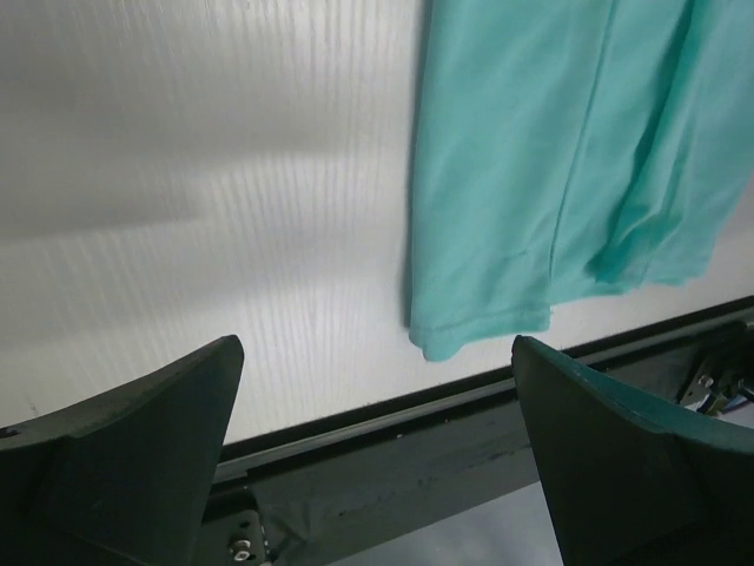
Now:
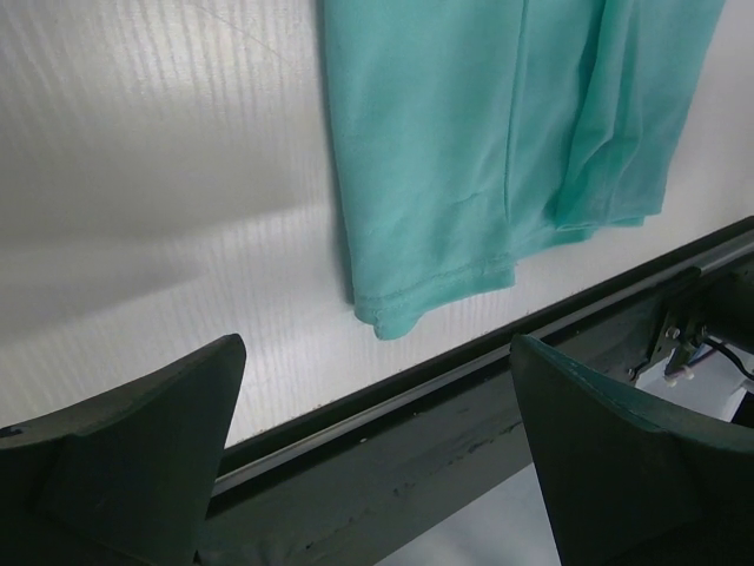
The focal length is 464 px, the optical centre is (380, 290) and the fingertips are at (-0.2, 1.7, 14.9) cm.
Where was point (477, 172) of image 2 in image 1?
[529, 234]
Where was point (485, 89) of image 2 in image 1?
[546, 169]
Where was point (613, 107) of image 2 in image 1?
[663, 187]
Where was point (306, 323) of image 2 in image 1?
[368, 340]
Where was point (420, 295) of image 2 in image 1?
[464, 329]
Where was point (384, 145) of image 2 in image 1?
[453, 212]
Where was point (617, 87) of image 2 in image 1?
[669, 171]
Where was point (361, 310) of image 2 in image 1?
[414, 336]
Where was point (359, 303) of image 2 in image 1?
[414, 331]
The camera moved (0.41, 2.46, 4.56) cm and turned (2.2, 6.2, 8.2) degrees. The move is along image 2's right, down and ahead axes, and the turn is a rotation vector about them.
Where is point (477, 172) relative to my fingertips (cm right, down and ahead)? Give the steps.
Same point in image 1: (529, 234)
Lens distortion: small
With the camera's turn undone = (529, 234) rotated by (-2.2, -6.2, -8.2) degrees = (467, 237)
Parallax in y = 237 − 172 = 65 px
Pixels from centre = 237 − 290 = -53 px
Depth = (focal length × move down − pixels from centre × move ahead) ÷ parallax = (464 × 2.46 − (-53) × 4.56) ÷ 65 = (1141.44 − (-241.68)) ÷ 65 = 1383.12 ÷ 65 = 21.3 cm
Right of the camera = (x − centre x) × depth ÷ focal length = (477 − 380) × 21.3 ÷ 464 = 4.5 cm
Down from the camera = (y − centre y) × depth ÷ focal length = (172 − 290) × 21.3 ÷ 464 = -5.4 cm
Offset = (right, down, depth) − fingertips = (4.5, -5.4, 21.3) − (-0.2, 1.7, 14.9) = (4.7, -7.1, 6.4) cm
Between the fingers? no
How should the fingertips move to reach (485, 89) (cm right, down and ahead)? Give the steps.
Same point in image 1: (546, 169)
Lens distortion: small
With the camera's turn undone = (546, 169) rotated by (-2.2, -6.2, -8.2) degrees = (473, 173)
Parallax in y = 173 − 89 = 84 px
Pixels from centre = 173 − 290 = -117 px
Depth = (focal length × move down − pixels from centre × move ahead) ÷ parallax = (464 × 2.46 − (-117) × 4.56) ÷ 84 = (1141.44 − (-533.52)) ÷ 84 = 1674.96 ÷ 84 = 19.9 cm
Right of the camera = (x − centre x) × depth ÷ focal length = (485 − 380) × 19.9 ÷ 464 = 4.5 cm
Down from the camera = (y − centre y) × depth ÷ focal length = (89 − 290) × 19.9 ÷ 464 = -8.6 cm
Offset = (right, down, depth) − fingertips = (4.5, -8.6, 19.9) − (-0.2, 1.7, 14.9) = (4.7, -10.3, 5.0) cm
Between the fingers? no
